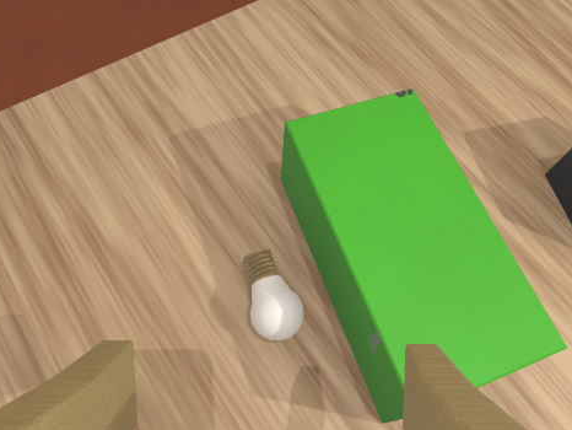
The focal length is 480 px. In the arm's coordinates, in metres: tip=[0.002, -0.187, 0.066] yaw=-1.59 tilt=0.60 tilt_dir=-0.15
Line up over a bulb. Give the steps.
Bulb: pixel (271, 297)
Going straight down, the gripper lands at: (266, 415)
Offset right in the image ~ 0.000 m
Offset up in the image ~ 0.044 m
Image right, in the arm's axes = (cos(yaw), sin(yaw)) = (cos(-1.59), sin(-1.59)) = (-0.019, -1.000)
Image up, in the arm's axes = (-sin(yaw), cos(yaw)) = (1.000, -0.019)
Move = offset right * image right + offset up * image up = 0.000 * (-0.019, -1.000) + 0.044 * (1.000, -0.019) = (0.044, -0.001) m
New position = tip + move = (0.002, -0.187) + (0.044, -0.001) = (0.046, -0.188) m
Distance to move = sqrt(0.044**2 + (-0.001)**2) = 0.044 m
Lined up before the move (within 0.02 m)? 0.044 >= 0.02, so no
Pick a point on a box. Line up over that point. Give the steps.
Box: pixel (408, 247)
Going straight down, the gripper lands at: (266, 415)
Offset right in the image ~ 0.052 m
Offset up in the image ~ 0.058 m
Image right, in the arm's axes = (cos(yaw), sin(yaw)) = (cos(-1.59), sin(-1.59)) = (-0.019, -1.000)
Image up, in the arm's axes = (-sin(yaw), cos(yaw)) = (1.000, -0.019)
Move = offset right * image right + offset up * image up = 0.052 * (-0.019, -1.000) + 0.058 * (1.000, -0.019) = (0.057, -0.053) m
New position = tip + move = (0.002, -0.187) + (0.057, -0.053) = (0.059, -0.240) m
Distance to move = sqrt(0.057**2 + (-0.053)**2) = 0.078 m
Lined up before the move (within 0.02 m)? 0.078 >= 0.02, so no
